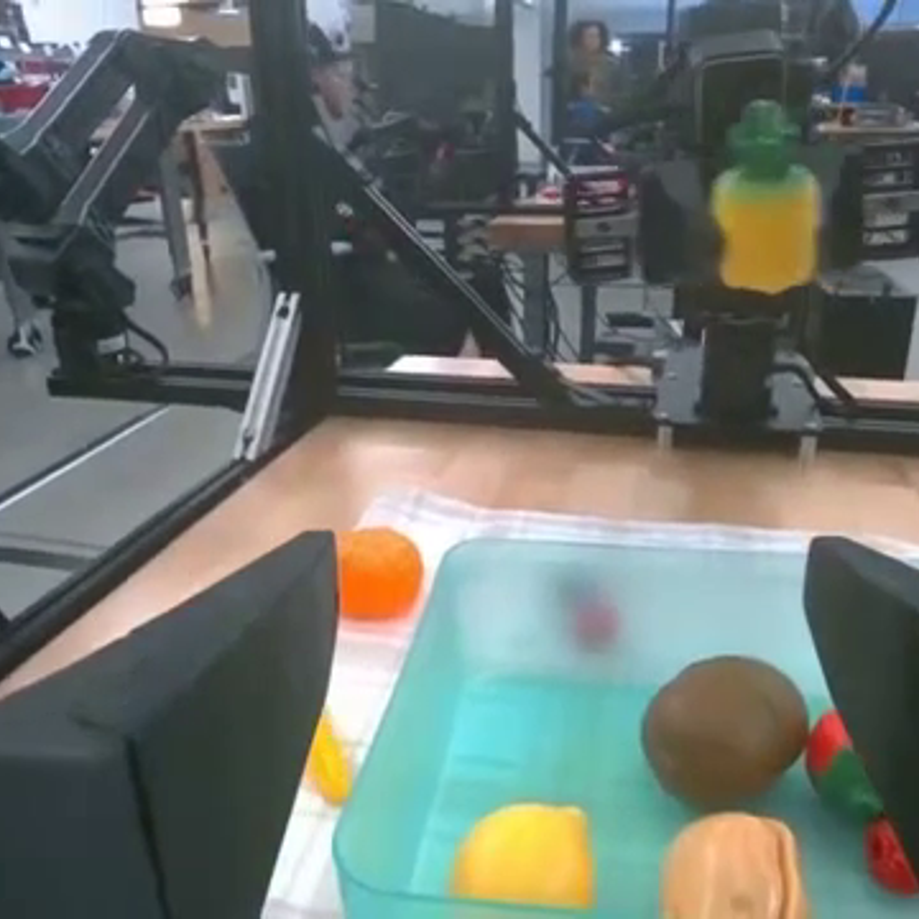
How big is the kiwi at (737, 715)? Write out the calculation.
True size ≈ 6.1 cm
Endpoints: (665, 788), (781, 672)
Apparent size = √((781 − 665)² + (788 − 672)²) = 164 px
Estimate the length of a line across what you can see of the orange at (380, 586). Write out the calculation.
True size ≈ 4.6 cm
Endpoints: (380, 529), (380, 619)
Apparent size = 619 − 529 = 90 px
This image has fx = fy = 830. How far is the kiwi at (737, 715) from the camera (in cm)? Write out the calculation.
Depth = focal length × true size ÷ apparent size = 830 × 6.1 ÷ 164 = 30.9 cm
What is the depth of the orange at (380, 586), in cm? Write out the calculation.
Depth = focal length × true size ÷ apparent size = 830 × 4.6 ÷ 90 = 42.4 cm
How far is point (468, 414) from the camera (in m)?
0.702
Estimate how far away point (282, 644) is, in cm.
8.5
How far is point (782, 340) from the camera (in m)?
0.636
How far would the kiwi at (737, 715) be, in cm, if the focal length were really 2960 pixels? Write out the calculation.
Depth = focal length × true size ÷ apparent size = 2960 × 6.1 ÷ 164 = 110.1 cm
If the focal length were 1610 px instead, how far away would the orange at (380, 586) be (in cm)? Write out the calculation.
Depth = focal length × true size ÷ apparent size = 1610 × 4.6 ÷ 90 = 82.3 cm
